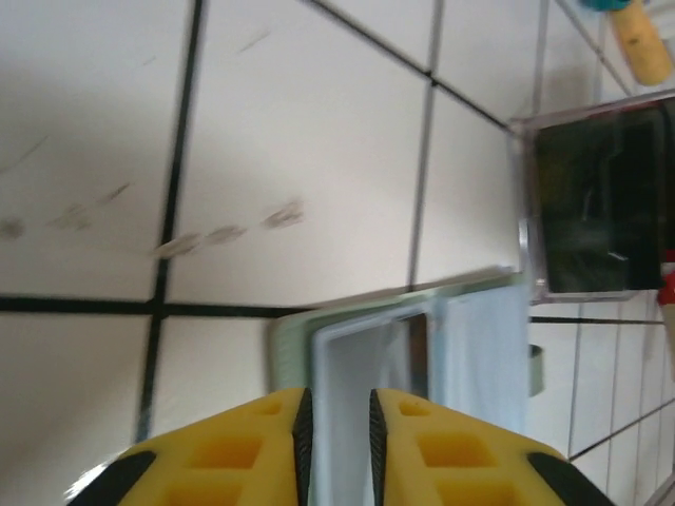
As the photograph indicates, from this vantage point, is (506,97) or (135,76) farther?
(506,97)

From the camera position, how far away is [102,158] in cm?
9.5

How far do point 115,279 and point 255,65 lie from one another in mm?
71

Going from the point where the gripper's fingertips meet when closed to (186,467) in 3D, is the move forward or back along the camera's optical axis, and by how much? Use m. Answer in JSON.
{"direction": "back", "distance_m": 0.034}

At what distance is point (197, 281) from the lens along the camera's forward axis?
0.364ft

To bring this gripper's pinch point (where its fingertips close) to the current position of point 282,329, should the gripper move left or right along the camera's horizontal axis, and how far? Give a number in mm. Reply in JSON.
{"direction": "left", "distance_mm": 18}

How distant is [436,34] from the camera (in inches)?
6.93

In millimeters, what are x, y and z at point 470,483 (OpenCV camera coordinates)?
(19, 31, 57)

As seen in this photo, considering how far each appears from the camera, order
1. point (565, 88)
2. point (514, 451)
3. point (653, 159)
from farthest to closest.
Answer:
1. point (565, 88)
2. point (653, 159)
3. point (514, 451)

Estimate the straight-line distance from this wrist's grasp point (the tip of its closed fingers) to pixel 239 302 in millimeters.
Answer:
44

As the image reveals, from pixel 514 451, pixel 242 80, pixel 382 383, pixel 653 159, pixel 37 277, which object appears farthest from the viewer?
pixel 653 159

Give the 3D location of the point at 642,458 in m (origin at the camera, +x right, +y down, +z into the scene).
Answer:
(0.328, 0.216, 0.441)

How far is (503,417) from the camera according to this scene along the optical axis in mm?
202

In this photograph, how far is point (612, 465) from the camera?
14.51 inches

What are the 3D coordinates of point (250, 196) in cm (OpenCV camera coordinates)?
(-2.5, -1.7, 12.0)

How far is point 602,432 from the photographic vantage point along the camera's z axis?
347mm

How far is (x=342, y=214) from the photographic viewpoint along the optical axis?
144mm

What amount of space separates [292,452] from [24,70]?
9.2 centimetres

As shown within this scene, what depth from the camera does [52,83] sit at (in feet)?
0.288

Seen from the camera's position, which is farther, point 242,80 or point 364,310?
point 364,310

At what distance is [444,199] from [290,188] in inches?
3.26

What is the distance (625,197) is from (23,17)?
0.799 feet

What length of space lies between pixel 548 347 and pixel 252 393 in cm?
21.6

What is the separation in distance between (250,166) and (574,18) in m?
0.276

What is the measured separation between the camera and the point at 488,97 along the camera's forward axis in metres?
0.207

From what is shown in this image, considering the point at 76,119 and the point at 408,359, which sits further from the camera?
the point at 408,359

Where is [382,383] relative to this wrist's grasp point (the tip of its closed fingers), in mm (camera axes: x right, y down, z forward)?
(16, 12, 58)
